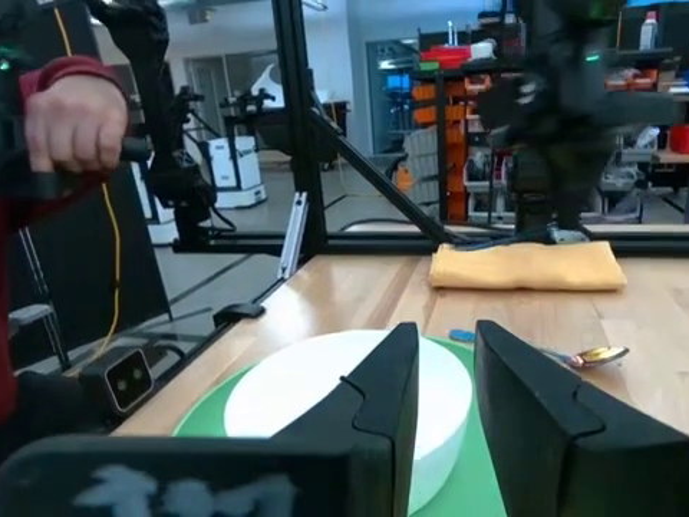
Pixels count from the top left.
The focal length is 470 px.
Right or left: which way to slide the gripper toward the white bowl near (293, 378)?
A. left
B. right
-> A.
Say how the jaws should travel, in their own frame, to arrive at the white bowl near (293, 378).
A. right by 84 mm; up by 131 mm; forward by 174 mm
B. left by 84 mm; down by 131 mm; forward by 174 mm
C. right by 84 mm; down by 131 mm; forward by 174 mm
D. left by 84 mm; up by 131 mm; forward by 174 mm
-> B.
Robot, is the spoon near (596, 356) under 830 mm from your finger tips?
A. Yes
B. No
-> A.
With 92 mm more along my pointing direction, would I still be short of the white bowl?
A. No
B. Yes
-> B.
